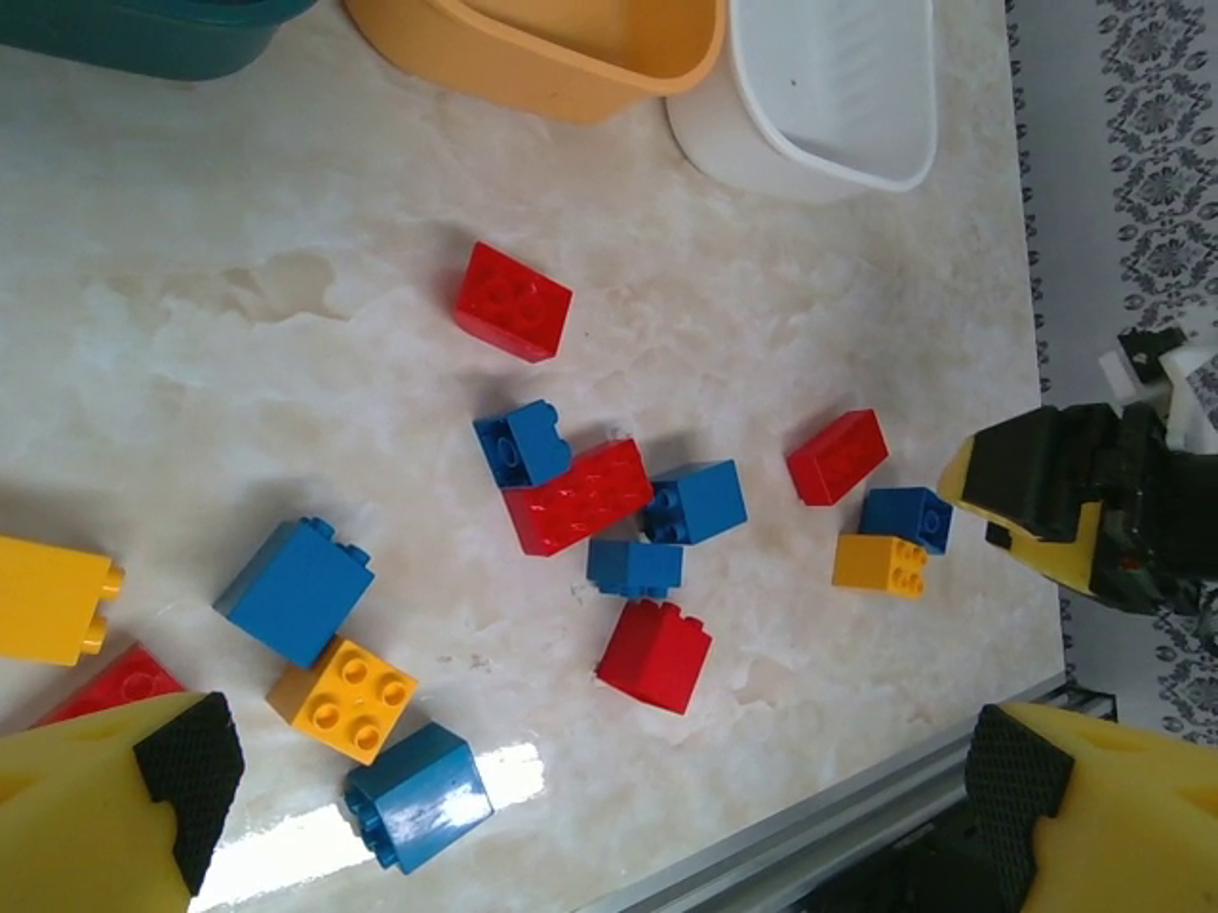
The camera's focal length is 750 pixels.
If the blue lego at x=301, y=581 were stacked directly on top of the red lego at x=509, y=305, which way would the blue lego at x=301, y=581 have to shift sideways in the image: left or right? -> right
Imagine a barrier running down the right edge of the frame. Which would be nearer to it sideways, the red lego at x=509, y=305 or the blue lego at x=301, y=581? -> the red lego
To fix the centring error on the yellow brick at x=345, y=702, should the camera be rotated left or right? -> left
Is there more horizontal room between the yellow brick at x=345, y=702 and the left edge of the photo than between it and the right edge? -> no
